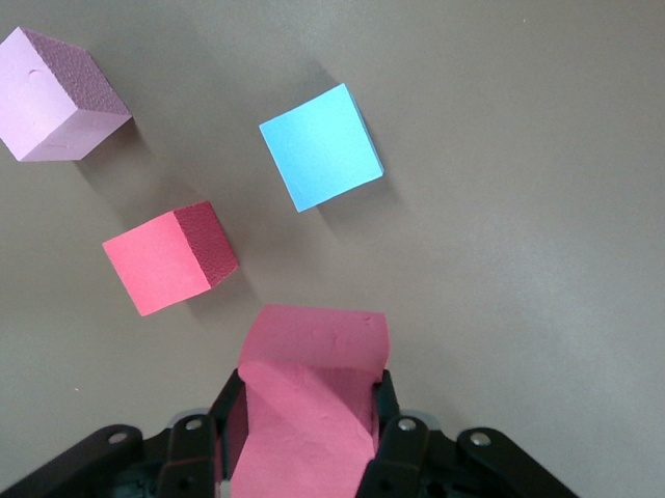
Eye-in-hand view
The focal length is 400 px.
> How much distance separates the camera from the red block at (307, 398)? Reply in plain English.
Its depth is about 0.142 m.
> Tell me the distance from the viewpoint to point (487, 83). Reply in plain English.
Maybe 0.283 m.
> depth of point (394, 333)
Reply in plain English.
0.337 m or so.
